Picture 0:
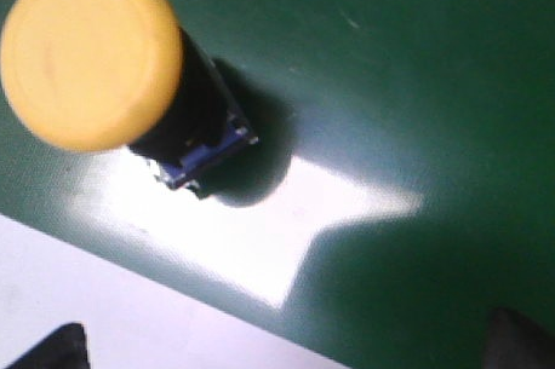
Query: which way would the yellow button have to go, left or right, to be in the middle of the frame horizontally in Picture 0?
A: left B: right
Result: B
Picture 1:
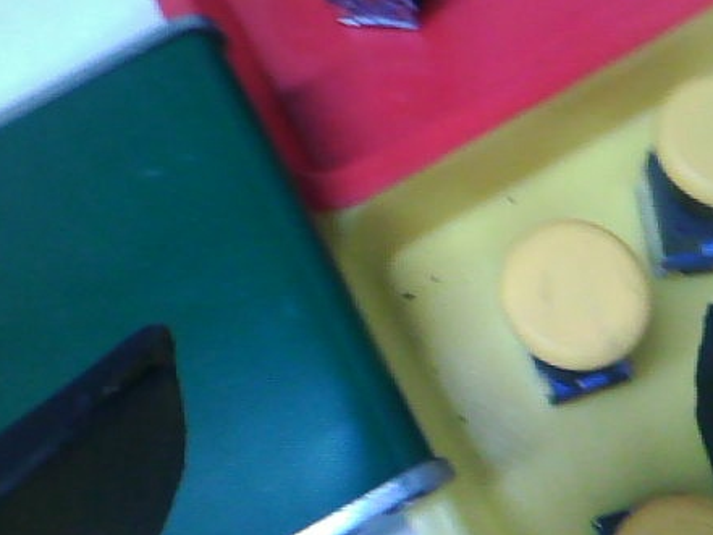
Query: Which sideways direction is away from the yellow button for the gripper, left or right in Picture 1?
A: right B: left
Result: B
